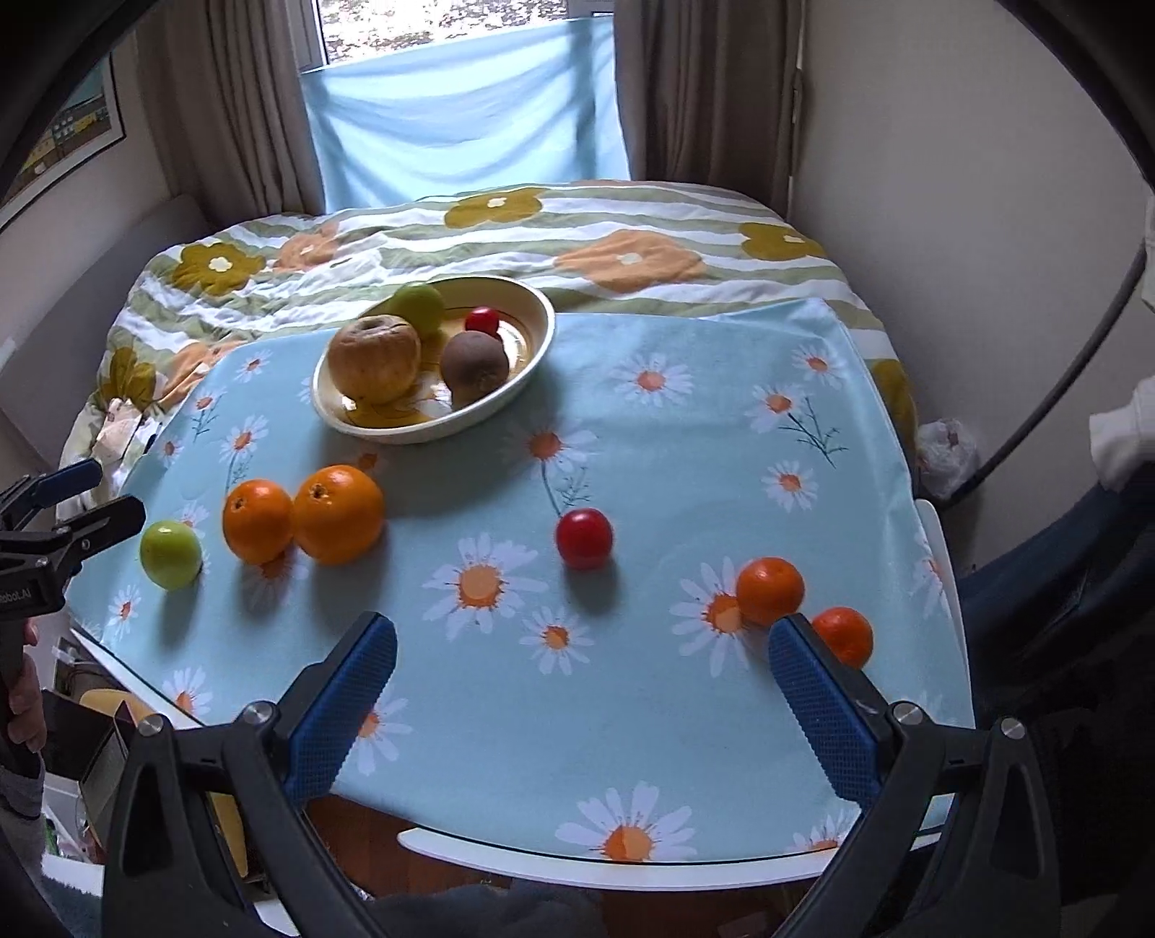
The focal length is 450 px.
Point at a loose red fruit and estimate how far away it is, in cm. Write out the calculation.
Position in the image: (584, 537)
Opposite edges: (584, 508), (584, 571)
Apparent size = 571 - 508 = 63 px
Actual size: about 3.2 cm
Distance from the camera = focal length * actual size / apparent size = 450 * 3.2 / 63 = 22.9 cm
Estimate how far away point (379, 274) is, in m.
0.831
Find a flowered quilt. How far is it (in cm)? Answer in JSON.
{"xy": [505, 238], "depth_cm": 85.7}
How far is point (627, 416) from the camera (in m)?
0.302
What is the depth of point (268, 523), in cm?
22.9
